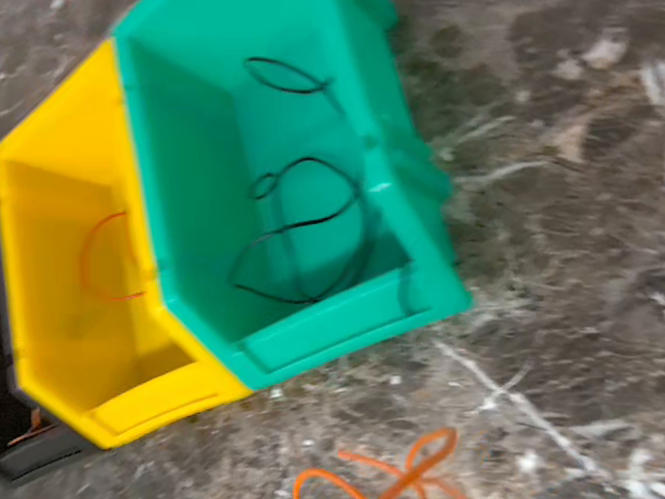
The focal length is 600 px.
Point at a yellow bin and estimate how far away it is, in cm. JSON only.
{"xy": [111, 362], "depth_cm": 37.2}
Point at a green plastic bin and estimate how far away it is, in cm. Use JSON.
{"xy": [295, 185], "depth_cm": 32.4}
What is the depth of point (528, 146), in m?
0.257
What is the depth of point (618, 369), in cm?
23.2
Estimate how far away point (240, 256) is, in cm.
30.8
